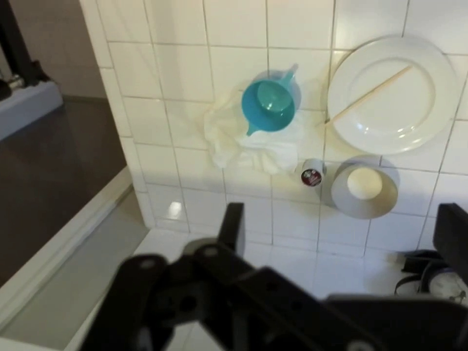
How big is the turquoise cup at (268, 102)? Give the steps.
Actual size ~ 9.9 cm
Edges: (242, 108), (295, 98)
Size in pixels = sqrt((295 - 242)**2 + (108 - 98)**2) = 54 px
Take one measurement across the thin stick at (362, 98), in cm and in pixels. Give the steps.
Actual size ~ 17.5 cm
Edges: (325, 124), (412, 65)
Size in pixels = sqrt((412 - 325)**2 + (124 - 65)**2) = 105 px
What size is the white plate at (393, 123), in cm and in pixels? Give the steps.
Actual size ~ 20.4 cm
Edges: (374, 41), (410, 149)
Size in pixels = sqrt((410 - 374)**2 + (149 - 41)**2) = 114 px
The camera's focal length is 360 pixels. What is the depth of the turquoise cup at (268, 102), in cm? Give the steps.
Distance = focal length * actual size / size in pixels = 360 * 9.9 / 54 = 66.0 cm
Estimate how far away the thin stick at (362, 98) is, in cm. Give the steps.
Distance = focal length * actual size / size in pixels = 360 * 17.5 / 105 = 60.0 cm
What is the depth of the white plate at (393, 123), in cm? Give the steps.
Distance = focal length * actual size / size in pixels = 360 * 20.4 / 114 = 64.4 cm
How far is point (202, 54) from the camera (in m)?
0.668
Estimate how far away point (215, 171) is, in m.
0.821
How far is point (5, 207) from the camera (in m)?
1.910
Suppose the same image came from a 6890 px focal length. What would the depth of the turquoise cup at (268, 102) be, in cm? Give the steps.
Distance = focal length * actual size / size in pixels = 6890 * 9.9 / 54 = 1263.2 cm
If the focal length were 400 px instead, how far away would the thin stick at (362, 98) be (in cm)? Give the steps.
Distance = focal length * actual size / size in pixels = 400 * 17.5 / 105 = 66.7 cm
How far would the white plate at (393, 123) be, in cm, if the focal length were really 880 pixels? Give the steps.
Distance = focal length * actual size / size in pixels = 880 * 20.4 / 114 = 157.5 cm
